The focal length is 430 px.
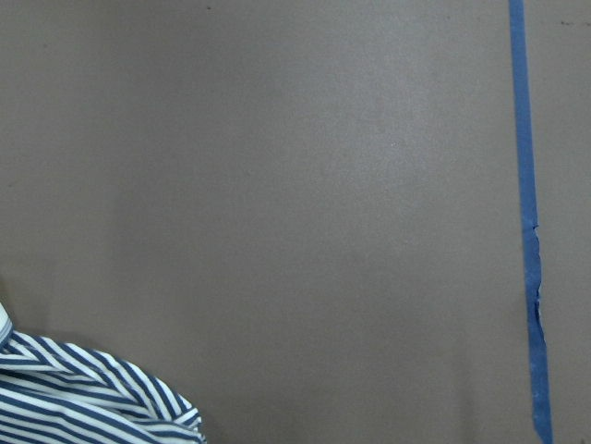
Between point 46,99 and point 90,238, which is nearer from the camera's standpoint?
point 90,238

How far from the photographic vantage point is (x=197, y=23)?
0.299 metres

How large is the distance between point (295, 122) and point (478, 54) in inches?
5.30

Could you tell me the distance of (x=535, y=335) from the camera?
248 millimetres

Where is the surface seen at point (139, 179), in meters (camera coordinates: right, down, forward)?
(-0.100, -0.026, 0.272)

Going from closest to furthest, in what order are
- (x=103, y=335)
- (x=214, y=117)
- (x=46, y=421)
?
1. (x=46, y=421)
2. (x=103, y=335)
3. (x=214, y=117)

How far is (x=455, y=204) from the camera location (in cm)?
26.7

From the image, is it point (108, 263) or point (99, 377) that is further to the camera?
point (108, 263)

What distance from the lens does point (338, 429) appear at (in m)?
0.237

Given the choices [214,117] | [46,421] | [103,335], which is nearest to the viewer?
[46,421]

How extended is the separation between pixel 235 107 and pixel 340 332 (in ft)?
0.521

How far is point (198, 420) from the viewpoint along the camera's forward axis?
23.3cm

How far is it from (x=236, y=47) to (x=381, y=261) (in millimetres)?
175

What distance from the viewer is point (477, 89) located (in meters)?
0.285

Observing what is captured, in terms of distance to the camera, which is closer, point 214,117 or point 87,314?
point 87,314

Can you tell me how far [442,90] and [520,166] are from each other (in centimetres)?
7.1

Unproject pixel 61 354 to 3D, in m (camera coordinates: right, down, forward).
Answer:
(-0.131, 0.075, 0.237)

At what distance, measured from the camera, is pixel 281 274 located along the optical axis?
10.17 inches

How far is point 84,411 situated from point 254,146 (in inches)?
7.07

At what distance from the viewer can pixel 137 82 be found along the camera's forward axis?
0.947 ft

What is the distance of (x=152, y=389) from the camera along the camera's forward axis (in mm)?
235

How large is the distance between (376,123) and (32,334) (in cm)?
24.7

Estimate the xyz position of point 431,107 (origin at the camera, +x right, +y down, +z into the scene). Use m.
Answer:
(0.089, -0.075, 0.283)
